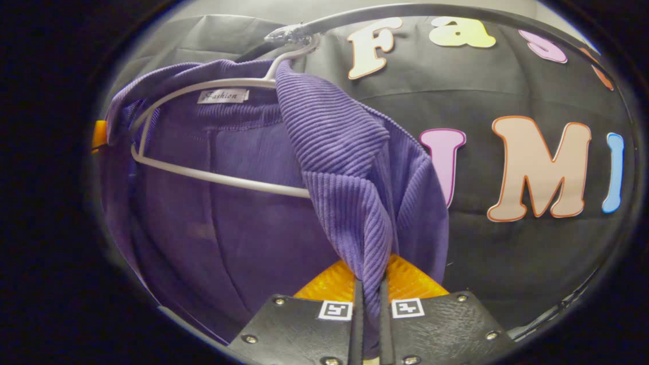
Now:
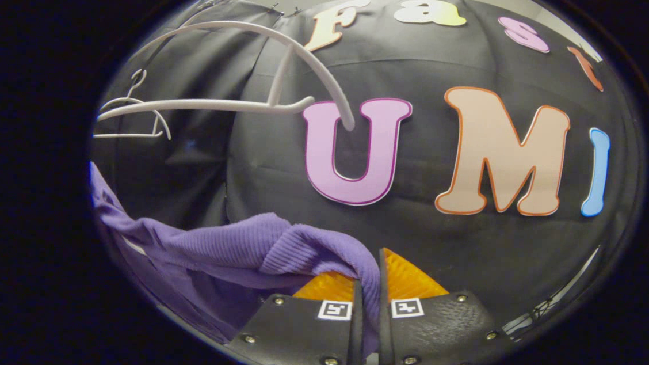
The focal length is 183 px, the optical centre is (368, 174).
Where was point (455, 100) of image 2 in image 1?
[501, 129]
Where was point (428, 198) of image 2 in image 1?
[481, 210]
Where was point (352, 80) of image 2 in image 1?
[407, 110]
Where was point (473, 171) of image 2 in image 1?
[516, 186]
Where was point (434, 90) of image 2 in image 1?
[480, 117]
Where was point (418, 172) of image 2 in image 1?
[472, 190]
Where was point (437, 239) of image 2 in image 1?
[488, 243]
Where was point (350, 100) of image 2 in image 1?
[409, 130]
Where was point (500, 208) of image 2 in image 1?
[537, 213]
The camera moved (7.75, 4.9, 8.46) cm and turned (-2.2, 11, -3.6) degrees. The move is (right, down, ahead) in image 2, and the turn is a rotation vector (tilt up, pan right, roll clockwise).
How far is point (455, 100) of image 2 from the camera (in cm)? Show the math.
Match in image 1: (501, 129)
Lens distortion: too large to triangulate
Estimated depth ≈ 31.0 cm
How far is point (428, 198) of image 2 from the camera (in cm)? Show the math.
Match in image 1: (481, 210)
Lens distortion: too large to triangulate
Estimated depth ≈ 36.9 cm
